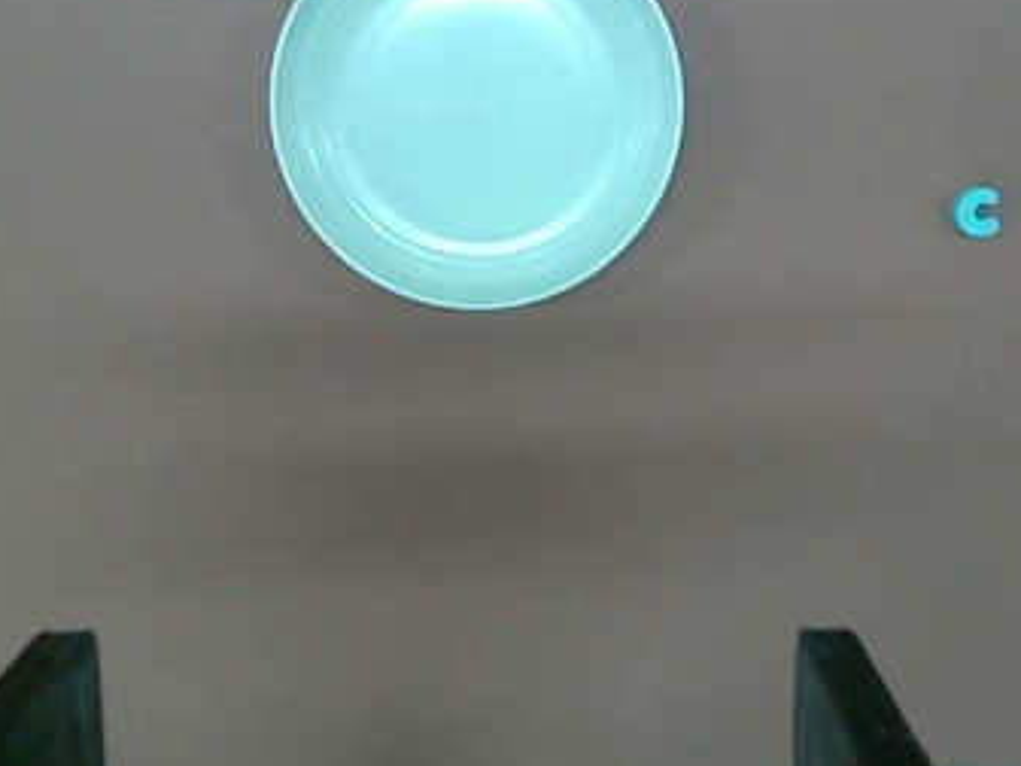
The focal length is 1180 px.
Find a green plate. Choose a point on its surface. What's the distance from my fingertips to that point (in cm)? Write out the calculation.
Where the fingertips would meet: at (452, 656), depth ≈ 16.4 cm
Green plate: at (478, 89), depth ≈ 58.2 cm
Ahead = object depth - fingertip depth = 58.2 - 16.4 = 41.8 cm
Right of the fingertips ≈ -1.3 cm
Down from the fingertips ≈ -12.2 cm
Straight-line distance = √(ahead² + right² + down²) = √(41.8² + (-1.3)² + (-12.2)²) = 43.6 cm
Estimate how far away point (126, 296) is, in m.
0.604
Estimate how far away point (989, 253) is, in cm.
60.2
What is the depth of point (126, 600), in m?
0.629
